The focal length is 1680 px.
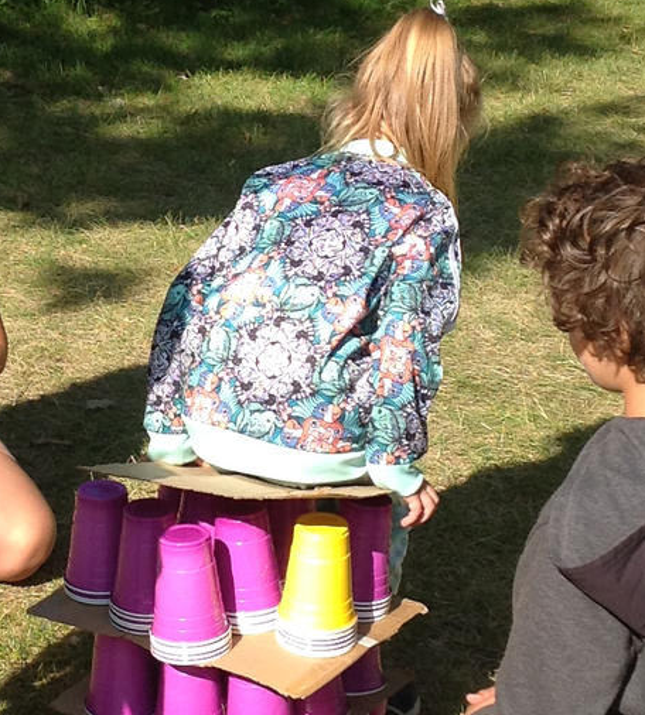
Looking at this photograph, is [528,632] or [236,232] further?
[236,232]

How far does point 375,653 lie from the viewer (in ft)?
11.0

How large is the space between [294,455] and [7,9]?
20.3 ft

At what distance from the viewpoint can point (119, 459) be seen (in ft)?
15.5

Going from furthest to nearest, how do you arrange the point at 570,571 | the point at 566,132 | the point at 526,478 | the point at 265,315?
1. the point at 566,132
2. the point at 526,478
3. the point at 265,315
4. the point at 570,571

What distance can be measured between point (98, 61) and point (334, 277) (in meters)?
5.42

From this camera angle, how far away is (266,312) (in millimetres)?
3209

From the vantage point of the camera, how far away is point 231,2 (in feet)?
30.8

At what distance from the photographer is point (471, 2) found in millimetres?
9841

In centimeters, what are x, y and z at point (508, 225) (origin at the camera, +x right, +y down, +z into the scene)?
(72, -51, 662)

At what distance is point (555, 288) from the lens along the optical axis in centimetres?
265

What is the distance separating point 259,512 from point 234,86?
198 inches

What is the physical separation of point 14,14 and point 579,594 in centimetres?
688

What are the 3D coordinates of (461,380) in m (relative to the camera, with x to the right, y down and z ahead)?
(0.44, 0.08, 5.40)

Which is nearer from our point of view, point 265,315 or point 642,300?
point 642,300

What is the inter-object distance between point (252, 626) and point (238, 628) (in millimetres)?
27

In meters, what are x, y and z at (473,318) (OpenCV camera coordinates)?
(0.52, -0.13, 5.89)

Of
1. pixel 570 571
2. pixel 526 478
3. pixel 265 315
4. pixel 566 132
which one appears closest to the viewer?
pixel 570 571

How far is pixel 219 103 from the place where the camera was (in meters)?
7.85

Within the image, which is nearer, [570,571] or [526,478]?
[570,571]

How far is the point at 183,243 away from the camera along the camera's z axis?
622 cm

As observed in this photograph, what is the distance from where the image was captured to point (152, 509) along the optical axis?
3324 millimetres

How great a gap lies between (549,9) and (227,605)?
23.5 feet
